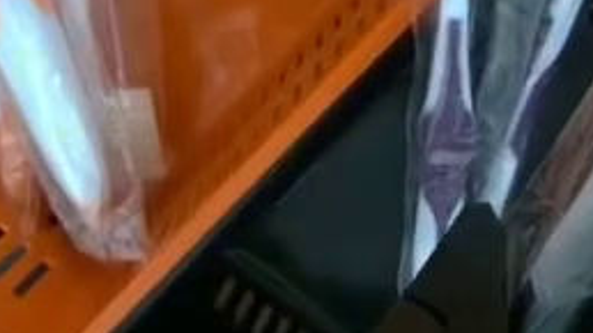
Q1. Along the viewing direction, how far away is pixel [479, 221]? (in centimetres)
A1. 9.6cm

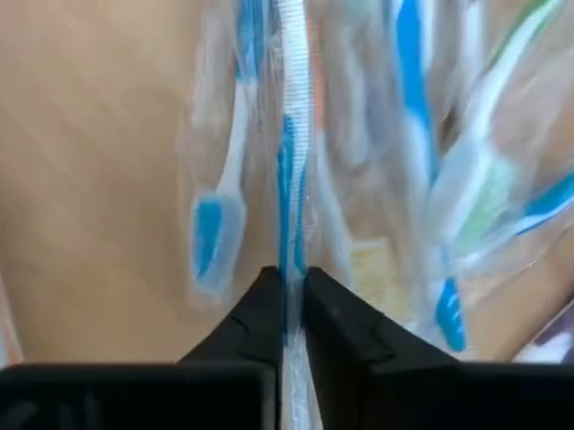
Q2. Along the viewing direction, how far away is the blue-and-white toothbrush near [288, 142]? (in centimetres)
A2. 10.3cm

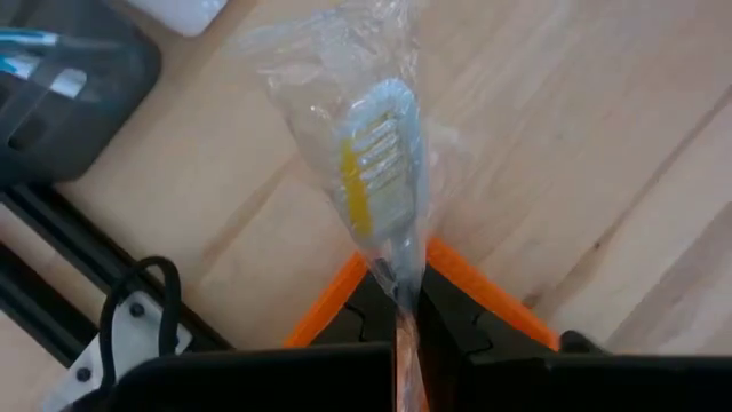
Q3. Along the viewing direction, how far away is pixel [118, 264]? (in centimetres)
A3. 24.7cm

